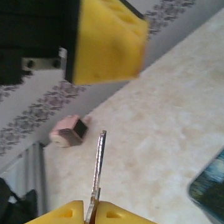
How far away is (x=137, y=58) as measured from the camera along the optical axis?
4.56 inches

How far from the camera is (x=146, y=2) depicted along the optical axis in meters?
0.69

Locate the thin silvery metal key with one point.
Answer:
[99, 164]

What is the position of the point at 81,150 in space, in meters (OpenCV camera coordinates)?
(-0.075, 0.092, 0.589)

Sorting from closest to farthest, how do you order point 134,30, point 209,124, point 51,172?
1. point 134,30
2. point 209,124
3. point 51,172

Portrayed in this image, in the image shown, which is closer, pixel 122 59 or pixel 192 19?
pixel 122 59

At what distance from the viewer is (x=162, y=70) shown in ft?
2.11

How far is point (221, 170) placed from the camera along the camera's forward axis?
275 millimetres

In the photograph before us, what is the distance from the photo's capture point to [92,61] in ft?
0.47

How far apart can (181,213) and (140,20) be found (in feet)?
0.96

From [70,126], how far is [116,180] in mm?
196

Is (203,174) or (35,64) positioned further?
(203,174)

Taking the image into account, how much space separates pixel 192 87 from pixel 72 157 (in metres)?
0.31

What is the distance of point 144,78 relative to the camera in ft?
2.19

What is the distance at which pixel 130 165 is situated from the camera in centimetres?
46.2

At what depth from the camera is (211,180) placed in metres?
0.27

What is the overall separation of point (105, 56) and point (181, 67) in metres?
0.51

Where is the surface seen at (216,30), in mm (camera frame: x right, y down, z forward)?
(253, -198, 634)
